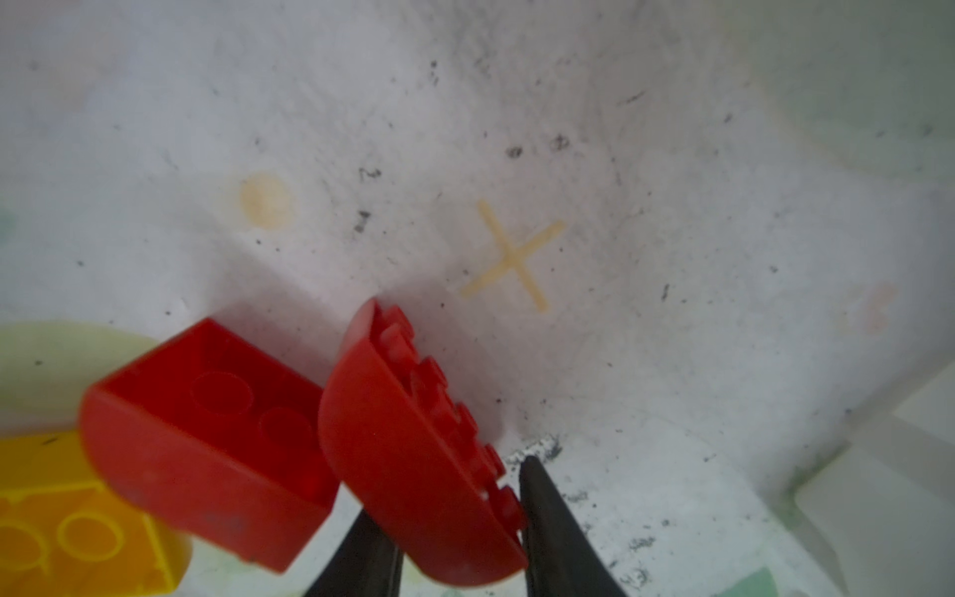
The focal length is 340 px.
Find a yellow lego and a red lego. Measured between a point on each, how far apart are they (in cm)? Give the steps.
Yellow lego: pixel (81, 546), depth ≈ 7.7 cm
Red lego: pixel (200, 440), depth ≈ 6.3 cm
Difference across the image ≈ 4.9 cm
Depth difference = 7.7 - 6.3 = 1.4 cm
Total distance = sqrt(difference across the image^2 + depth difference^2) = sqrt(4.9^2 + 1.4^2) = 5.1 cm
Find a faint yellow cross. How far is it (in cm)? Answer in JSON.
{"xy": [512, 262], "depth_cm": 9.0}
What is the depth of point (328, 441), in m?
0.07
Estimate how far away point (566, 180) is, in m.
0.09
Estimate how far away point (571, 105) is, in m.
0.08
